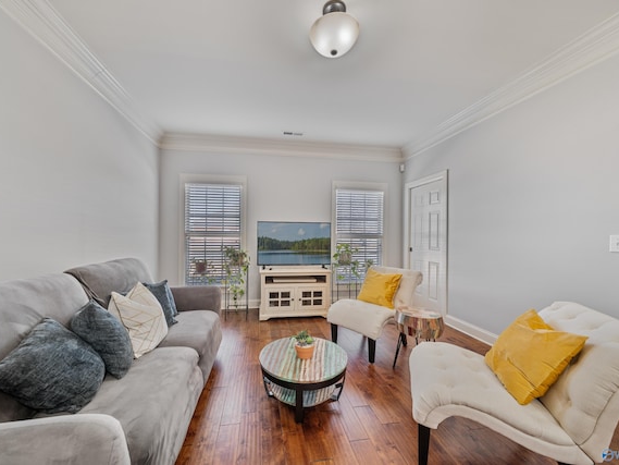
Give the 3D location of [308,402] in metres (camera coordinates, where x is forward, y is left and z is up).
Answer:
(1.83, 0.01, -1.14)

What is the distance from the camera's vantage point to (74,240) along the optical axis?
82.1 inches

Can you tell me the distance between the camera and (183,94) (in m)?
2.79

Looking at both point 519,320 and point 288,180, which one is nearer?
point 519,320

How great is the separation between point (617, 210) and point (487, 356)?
1442mm

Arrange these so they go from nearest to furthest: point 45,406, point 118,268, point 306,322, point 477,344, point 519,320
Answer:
point 45,406 < point 519,320 < point 118,268 < point 477,344 < point 306,322

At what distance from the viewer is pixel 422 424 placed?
1.39 meters

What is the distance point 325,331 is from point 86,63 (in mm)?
3544

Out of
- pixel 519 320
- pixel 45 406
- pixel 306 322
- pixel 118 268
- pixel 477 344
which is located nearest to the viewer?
pixel 45 406

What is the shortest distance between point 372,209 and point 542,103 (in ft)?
8.23

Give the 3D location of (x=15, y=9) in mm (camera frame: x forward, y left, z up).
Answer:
(1546, 1758, 1332)

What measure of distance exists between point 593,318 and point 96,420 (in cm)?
236

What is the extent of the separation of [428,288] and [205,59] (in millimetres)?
3844

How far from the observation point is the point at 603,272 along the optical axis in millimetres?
2097

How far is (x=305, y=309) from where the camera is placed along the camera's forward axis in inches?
154

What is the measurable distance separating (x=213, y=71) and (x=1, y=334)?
7.65ft

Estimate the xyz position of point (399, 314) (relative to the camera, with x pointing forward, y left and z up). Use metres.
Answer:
(2.41, -0.78, -0.71)

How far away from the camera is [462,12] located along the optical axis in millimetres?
1823

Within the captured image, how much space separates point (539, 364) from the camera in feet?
4.60

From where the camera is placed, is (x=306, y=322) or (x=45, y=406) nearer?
(x=45, y=406)

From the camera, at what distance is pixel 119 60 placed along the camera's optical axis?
223 centimetres

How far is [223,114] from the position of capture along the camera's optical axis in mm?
3281

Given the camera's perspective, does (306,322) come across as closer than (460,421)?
No
